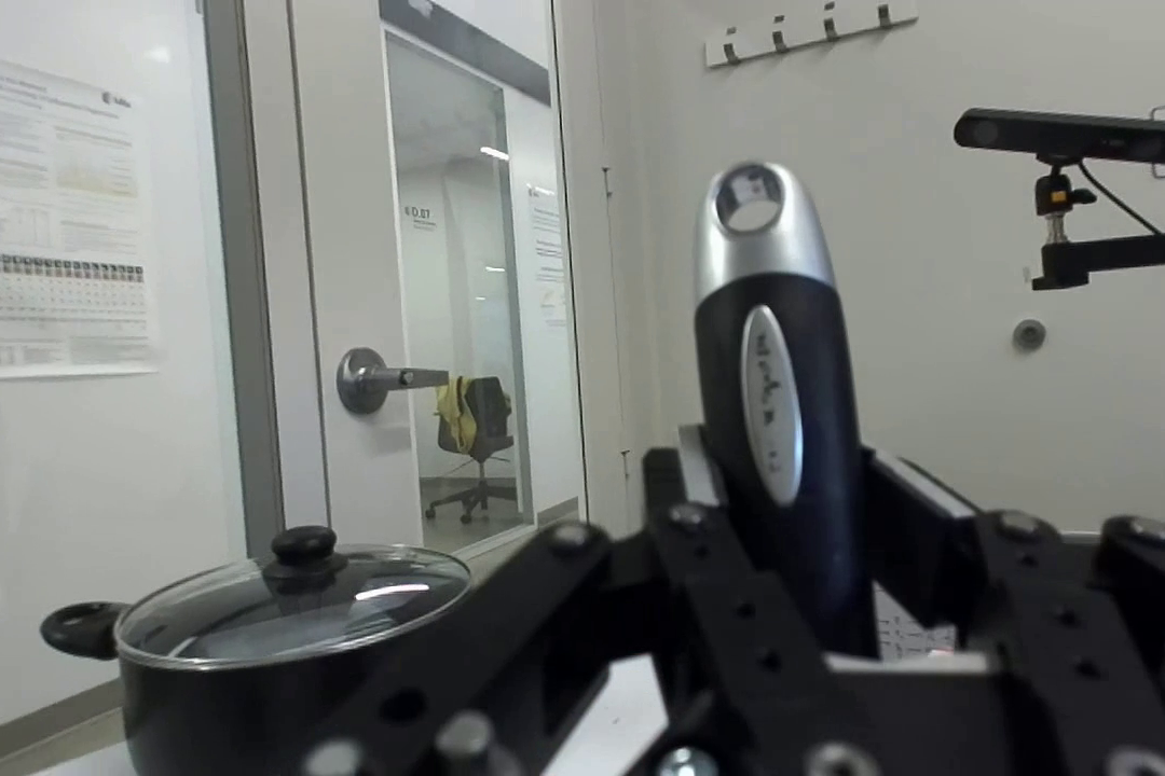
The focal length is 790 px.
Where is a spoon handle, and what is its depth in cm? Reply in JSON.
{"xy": [777, 400], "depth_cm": 14.1}
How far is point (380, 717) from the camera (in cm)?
8.5
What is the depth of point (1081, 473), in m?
1.61
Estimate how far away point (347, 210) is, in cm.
113.6
